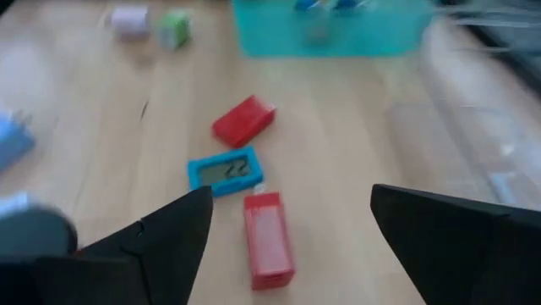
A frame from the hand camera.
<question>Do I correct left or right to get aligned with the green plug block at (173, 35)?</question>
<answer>Left.</answer>
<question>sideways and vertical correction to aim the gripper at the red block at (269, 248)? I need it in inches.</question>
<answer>0.4 inches left / 2.7 inches down.</answer>
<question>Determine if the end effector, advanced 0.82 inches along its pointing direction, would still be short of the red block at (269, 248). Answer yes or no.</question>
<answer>Yes.</answer>
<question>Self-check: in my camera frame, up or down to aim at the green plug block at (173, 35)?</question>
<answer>Up.</answer>
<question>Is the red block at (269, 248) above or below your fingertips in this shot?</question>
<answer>Below.</answer>
